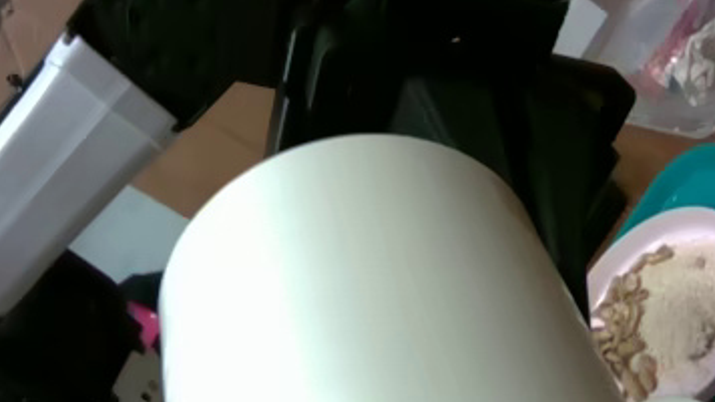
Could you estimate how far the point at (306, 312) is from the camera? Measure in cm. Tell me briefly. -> The point at (306, 312) has a depth from the camera of 8.1 cm.
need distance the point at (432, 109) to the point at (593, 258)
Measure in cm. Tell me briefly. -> The point at (432, 109) and the point at (593, 258) are 51.0 cm apart.
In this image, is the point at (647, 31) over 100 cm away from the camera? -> No
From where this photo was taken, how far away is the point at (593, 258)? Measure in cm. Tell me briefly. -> From the viewpoint of this photo, the point at (593, 258) is 60.6 cm away.
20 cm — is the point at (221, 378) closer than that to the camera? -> Yes
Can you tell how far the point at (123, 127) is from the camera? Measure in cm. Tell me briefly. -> The point at (123, 127) is at a depth of 28.1 cm.
